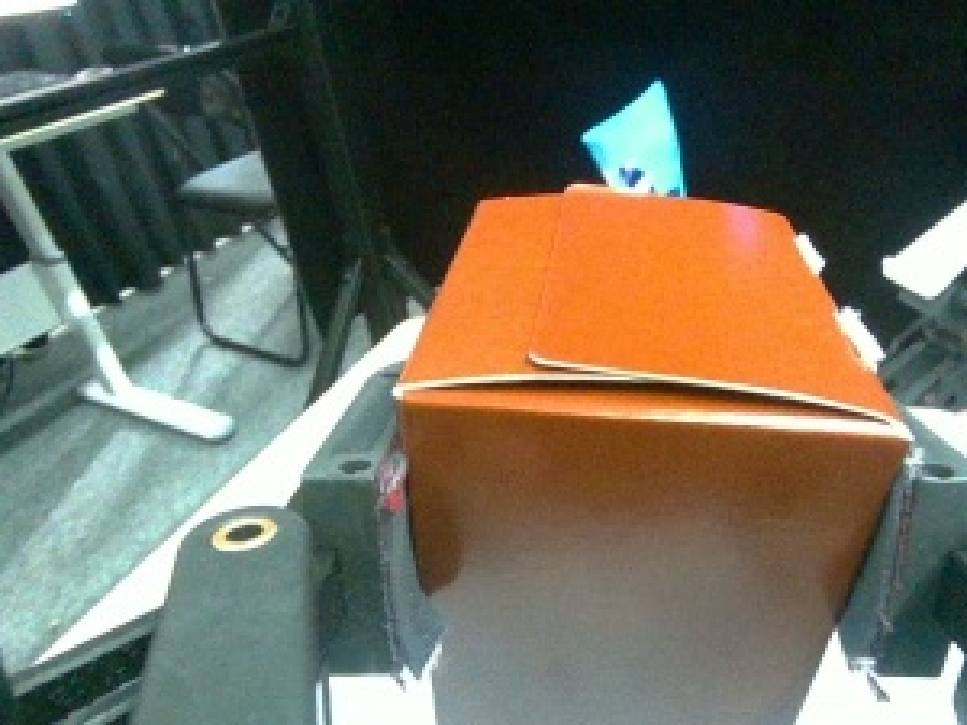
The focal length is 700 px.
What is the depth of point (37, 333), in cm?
158.4
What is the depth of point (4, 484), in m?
1.524
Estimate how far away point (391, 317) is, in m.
1.683
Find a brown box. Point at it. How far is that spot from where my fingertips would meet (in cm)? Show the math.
Where the fingertips would meet: pixel (607, 433), depth ≈ 11.4 cm
Brown box: pixel (655, 433), depth ≈ 7.5 cm
Ahead = object depth − fingertip depth = 7.5 − 11.4 = -3.9 cm
Right of the fingertips ≈ 0.2 cm
Down from the fingertips ≈ -0.3 cm
Total distance = √(ahead² + right² + down²) = √((-3.9)² + 0.2² + (-0.3)²) = 3.9 cm
